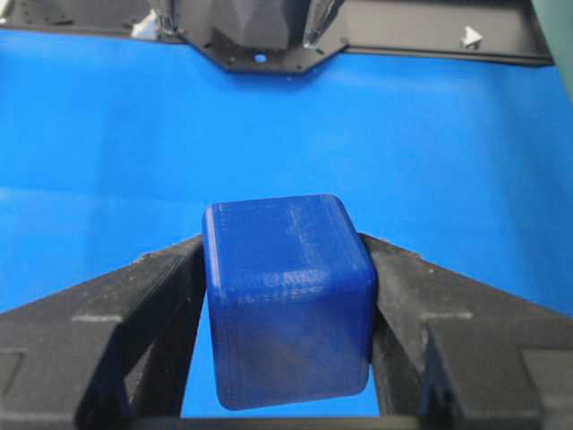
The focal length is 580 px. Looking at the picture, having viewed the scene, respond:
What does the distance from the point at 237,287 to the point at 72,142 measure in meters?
0.513

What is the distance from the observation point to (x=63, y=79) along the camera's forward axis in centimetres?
62.4

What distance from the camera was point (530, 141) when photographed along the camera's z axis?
627 millimetres

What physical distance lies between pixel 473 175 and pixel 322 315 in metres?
0.522

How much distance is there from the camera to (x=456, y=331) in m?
0.084

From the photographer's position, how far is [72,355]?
8.0 centimetres

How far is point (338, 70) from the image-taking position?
669 millimetres

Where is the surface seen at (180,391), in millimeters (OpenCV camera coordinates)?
(-23, 38, 130)

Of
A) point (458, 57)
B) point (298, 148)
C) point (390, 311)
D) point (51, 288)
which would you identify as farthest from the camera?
point (458, 57)

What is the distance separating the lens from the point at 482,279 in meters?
0.531

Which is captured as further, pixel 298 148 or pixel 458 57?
pixel 458 57

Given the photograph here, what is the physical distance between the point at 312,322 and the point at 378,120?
54.1cm

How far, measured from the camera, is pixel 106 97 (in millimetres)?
616

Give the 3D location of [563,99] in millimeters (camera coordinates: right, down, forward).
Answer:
(325, -141, 670)

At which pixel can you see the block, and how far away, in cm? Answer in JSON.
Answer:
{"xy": [285, 305], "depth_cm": 11.2}

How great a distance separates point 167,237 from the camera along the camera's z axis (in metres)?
0.525

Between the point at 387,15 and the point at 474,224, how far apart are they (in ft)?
1.050

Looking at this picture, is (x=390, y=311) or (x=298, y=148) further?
(x=298, y=148)
